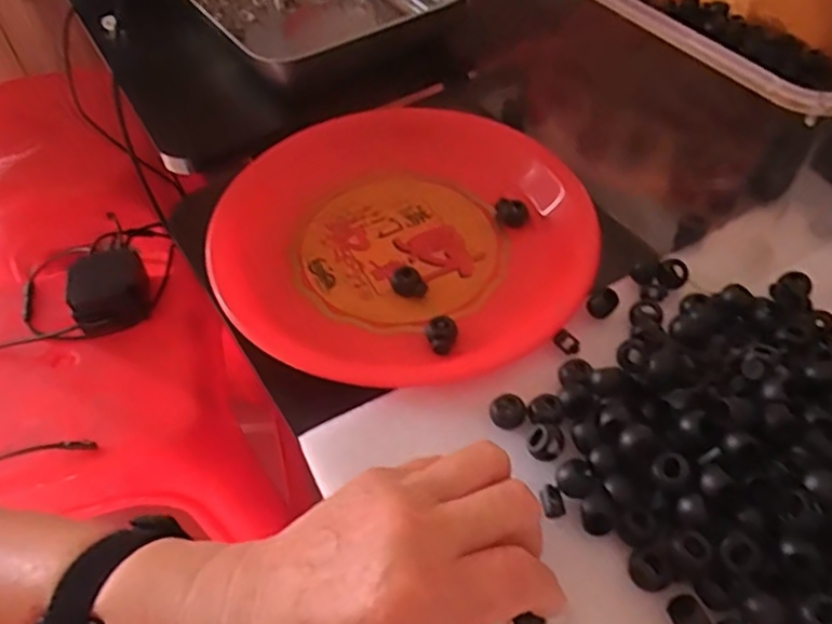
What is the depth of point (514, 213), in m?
0.428
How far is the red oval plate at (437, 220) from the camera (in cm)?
41.3
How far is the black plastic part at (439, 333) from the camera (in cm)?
37.1
